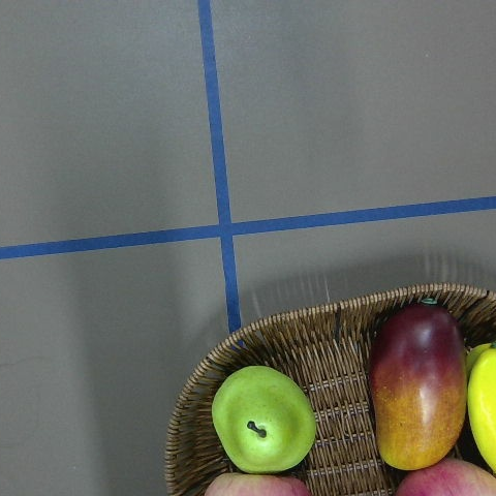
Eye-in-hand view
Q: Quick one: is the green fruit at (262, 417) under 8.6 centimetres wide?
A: Yes.
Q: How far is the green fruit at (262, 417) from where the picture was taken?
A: 31.5 centimetres.
